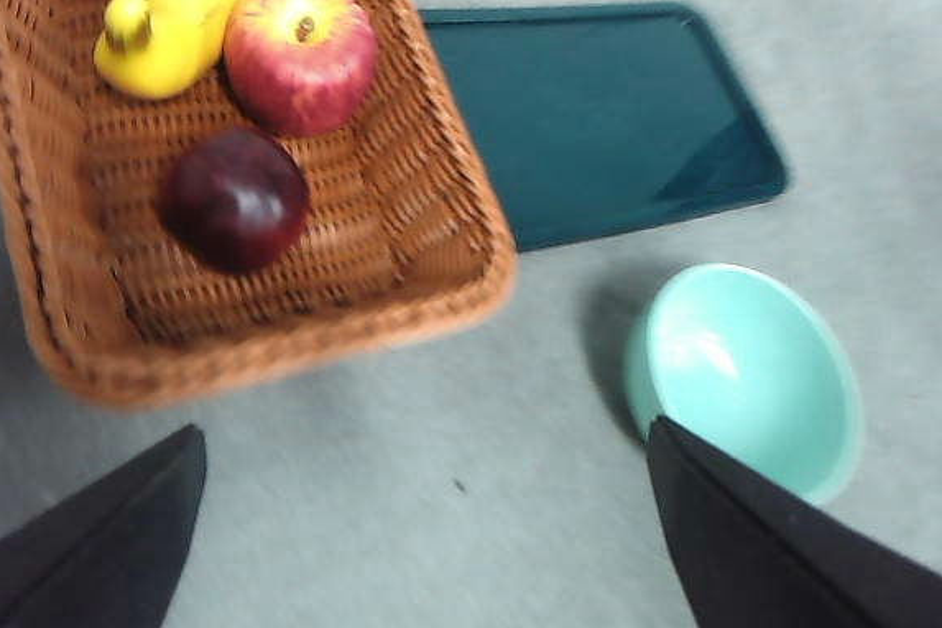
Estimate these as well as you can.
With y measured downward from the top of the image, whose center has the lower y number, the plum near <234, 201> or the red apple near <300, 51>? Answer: The red apple.
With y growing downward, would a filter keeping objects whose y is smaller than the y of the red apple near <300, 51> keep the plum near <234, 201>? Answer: No.
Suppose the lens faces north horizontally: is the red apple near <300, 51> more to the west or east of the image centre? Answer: West.
